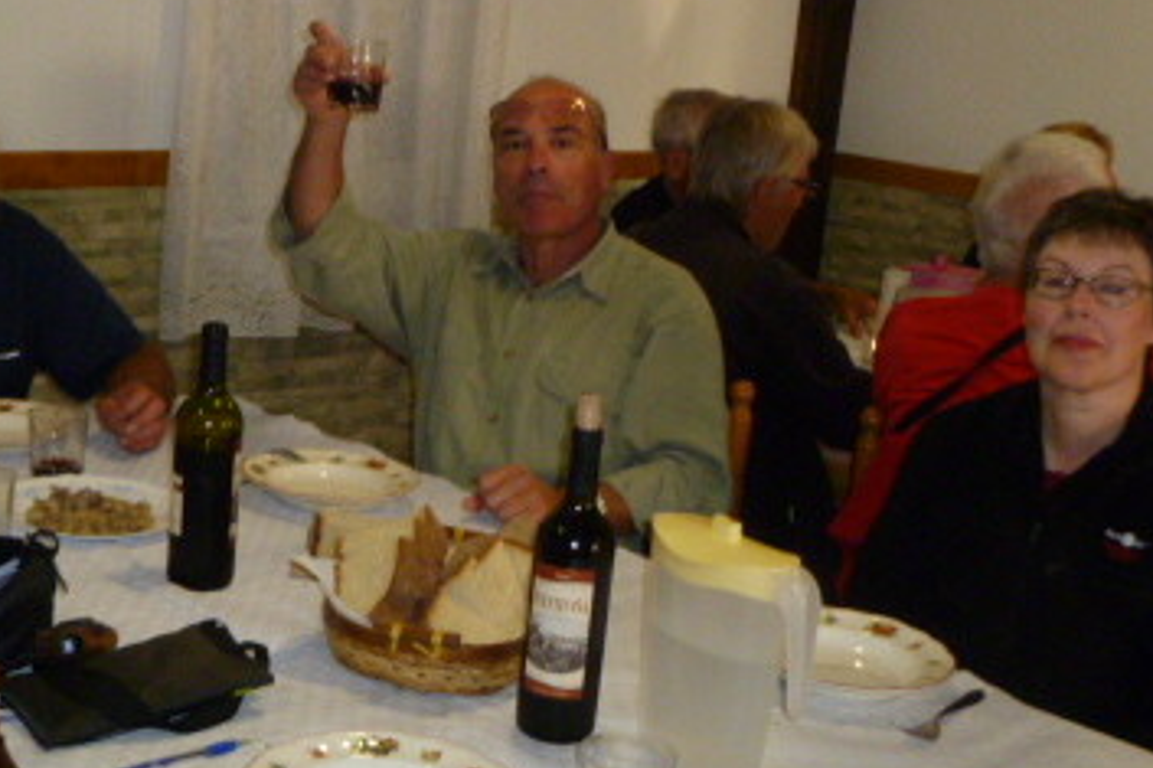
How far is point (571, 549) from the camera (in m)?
1.551
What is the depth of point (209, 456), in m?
1.889
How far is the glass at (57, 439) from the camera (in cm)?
229.1
